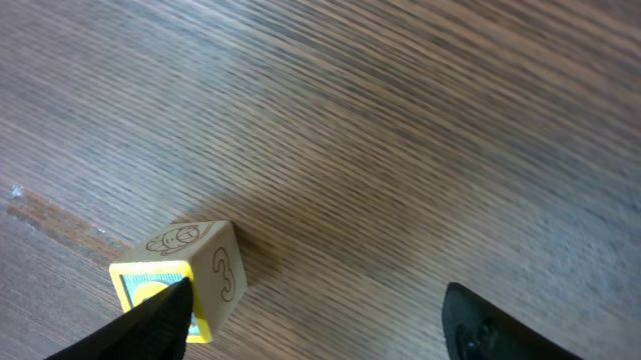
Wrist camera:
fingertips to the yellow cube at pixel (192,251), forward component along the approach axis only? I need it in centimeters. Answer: 0.9 cm.
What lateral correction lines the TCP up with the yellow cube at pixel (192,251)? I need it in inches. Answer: Left 1.5 in.
